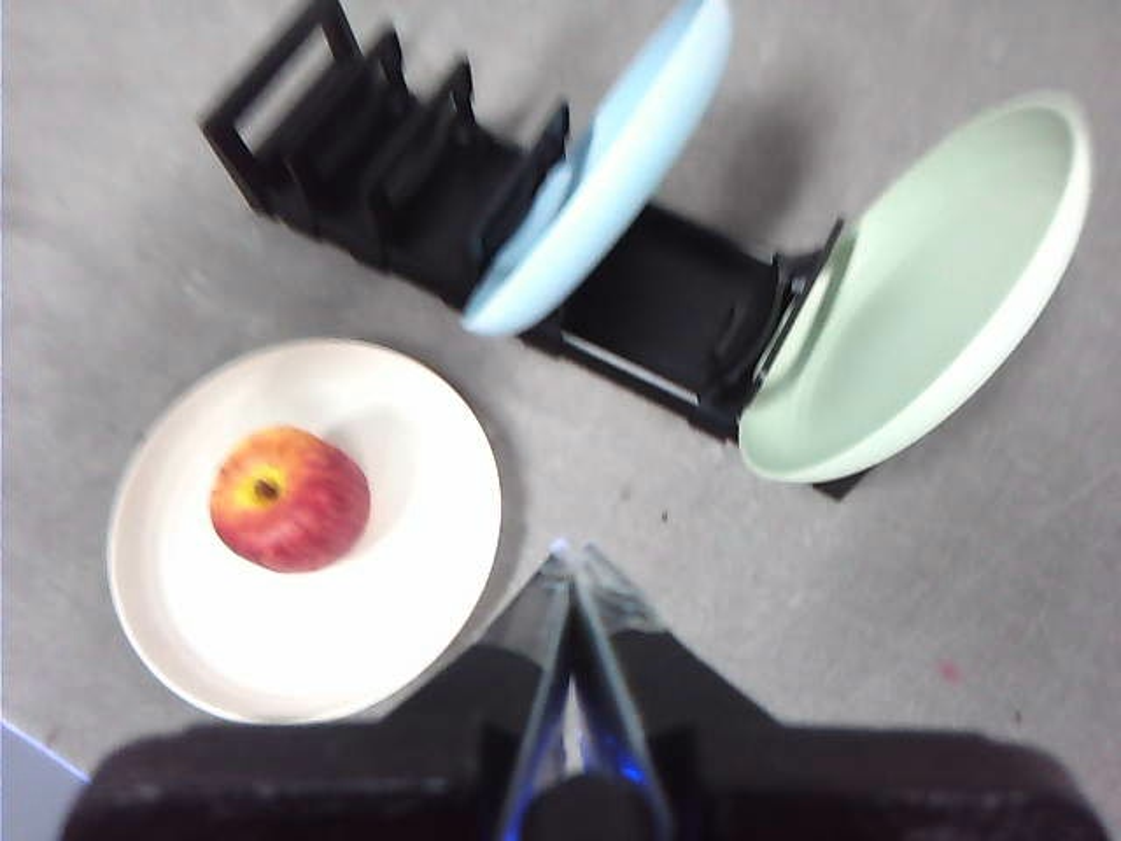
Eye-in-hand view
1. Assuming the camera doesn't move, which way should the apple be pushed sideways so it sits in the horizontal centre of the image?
right
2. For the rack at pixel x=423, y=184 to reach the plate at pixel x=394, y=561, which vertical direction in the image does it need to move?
down
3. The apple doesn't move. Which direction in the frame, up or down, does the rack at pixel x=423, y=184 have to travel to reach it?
down
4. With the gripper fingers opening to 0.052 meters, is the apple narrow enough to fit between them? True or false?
false
